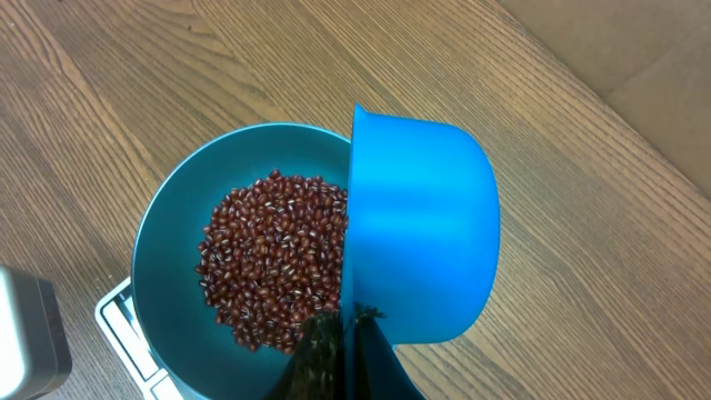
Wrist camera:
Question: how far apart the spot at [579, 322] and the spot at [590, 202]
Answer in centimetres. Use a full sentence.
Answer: The estimated distance from the spot at [590, 202] to the spot at [579, 322] is 10.9 cm.

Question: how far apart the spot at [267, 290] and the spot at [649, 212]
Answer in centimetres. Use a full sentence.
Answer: The estimated distance from the spot at [649, 212] to the spot at [267, 290] is 34.9 cm.

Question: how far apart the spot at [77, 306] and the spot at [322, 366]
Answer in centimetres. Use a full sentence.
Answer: The estimated distance from the spot at [322, 366] to the spot at [77, 306] is 32.9 cm.

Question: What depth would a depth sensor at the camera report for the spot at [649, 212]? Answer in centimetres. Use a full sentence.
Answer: The distance from the camera to the spot at [649, 212] comes out to 33.2 cm.

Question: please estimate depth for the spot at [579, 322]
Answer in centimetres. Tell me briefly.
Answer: The depth of the spot at [579, 322] is 30.6 cm.

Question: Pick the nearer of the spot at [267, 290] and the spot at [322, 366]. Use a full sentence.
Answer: Checking the spot at [267, 290] against the spot at [322, 366], the one with less depth is the spot at [322, 366].

